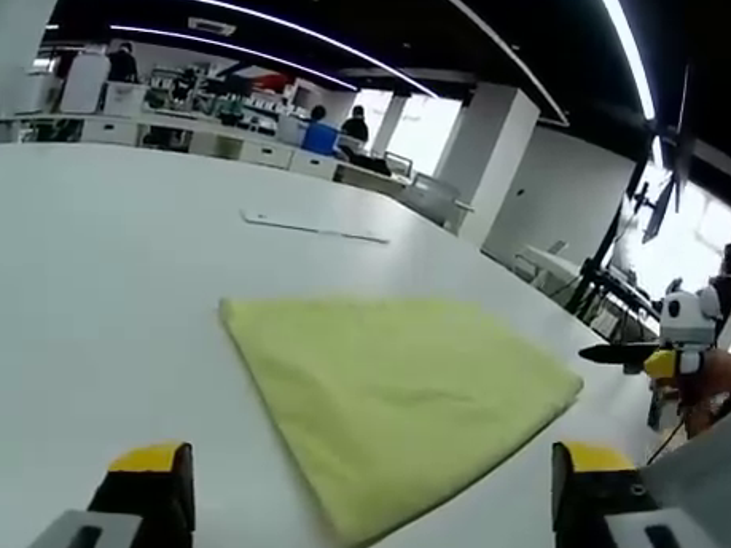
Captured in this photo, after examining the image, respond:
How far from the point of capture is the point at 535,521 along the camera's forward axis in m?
0.156

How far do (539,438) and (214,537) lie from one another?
0.267m

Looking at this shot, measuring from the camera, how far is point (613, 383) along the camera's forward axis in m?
0.430

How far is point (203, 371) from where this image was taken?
7.59 inches

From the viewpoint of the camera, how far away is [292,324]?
0.278 meters

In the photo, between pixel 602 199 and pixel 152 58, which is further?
pixel 152 58

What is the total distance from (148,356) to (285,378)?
0.096 m

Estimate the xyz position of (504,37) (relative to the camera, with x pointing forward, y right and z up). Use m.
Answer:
(2.773, 1.479, 2.636)

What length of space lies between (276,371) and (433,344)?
17.6 cm

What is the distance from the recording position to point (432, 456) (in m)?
0.191

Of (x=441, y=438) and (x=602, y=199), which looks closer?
(x=441, y=438)

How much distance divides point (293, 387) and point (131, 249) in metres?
0.240

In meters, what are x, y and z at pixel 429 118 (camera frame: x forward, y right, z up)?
(5.762, 1.172, 2.934)

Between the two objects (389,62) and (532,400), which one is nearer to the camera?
(532,400)

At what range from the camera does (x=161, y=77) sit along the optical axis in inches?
189.36

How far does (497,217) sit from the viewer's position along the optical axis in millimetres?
5313

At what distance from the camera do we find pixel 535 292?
0.795 meters

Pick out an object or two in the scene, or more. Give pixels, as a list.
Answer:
- white table [18,282]
